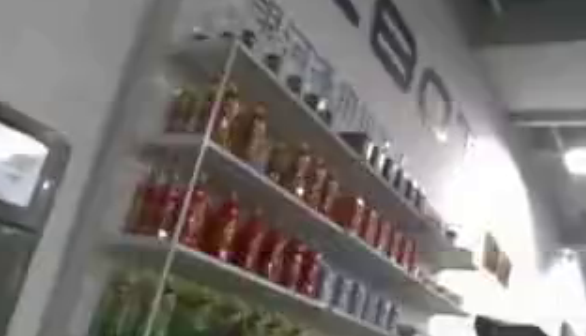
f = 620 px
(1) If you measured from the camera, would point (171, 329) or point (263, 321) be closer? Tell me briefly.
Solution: Point (171, 329), I think.
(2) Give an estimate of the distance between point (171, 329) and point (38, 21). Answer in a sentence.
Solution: My estimate is 1.02 metres.
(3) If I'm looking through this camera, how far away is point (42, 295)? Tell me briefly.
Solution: Close to 1.93 metres.
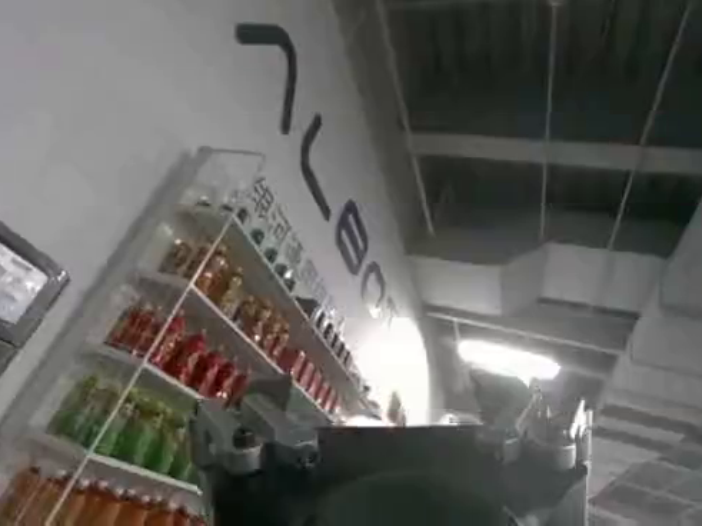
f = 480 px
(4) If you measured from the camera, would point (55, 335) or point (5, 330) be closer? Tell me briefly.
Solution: Point (5, 330), I think.
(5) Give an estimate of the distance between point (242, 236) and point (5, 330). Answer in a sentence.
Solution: My estimate is 1.41 metres.
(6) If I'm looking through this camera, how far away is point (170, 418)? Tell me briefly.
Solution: Close to 1.99 metres.
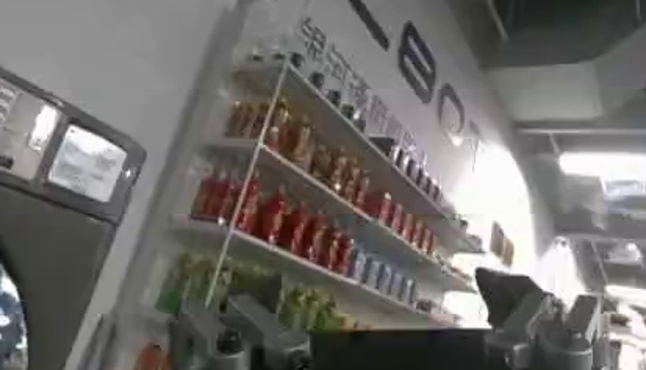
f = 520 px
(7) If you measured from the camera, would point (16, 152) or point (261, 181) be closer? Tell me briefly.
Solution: Point (16, 152), I think.
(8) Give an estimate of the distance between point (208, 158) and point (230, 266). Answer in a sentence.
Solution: My estimate is 0.44 metres.
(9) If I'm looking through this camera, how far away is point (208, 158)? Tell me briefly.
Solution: Close to 2.13 metres.
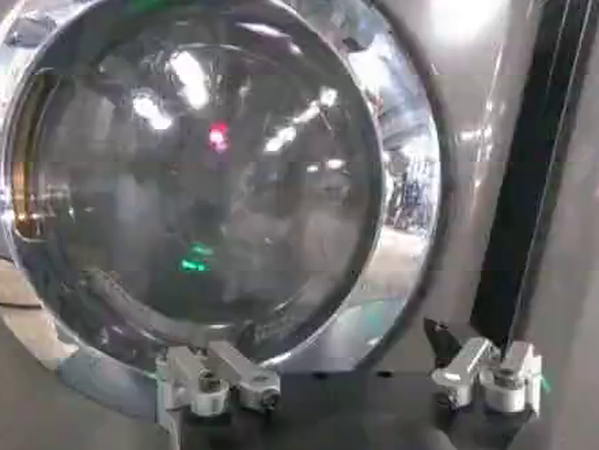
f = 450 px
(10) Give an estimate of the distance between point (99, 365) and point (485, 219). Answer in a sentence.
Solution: My estimate is 0.51 metres.
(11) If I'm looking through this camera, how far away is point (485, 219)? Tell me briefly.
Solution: Close to 0.57 metres.
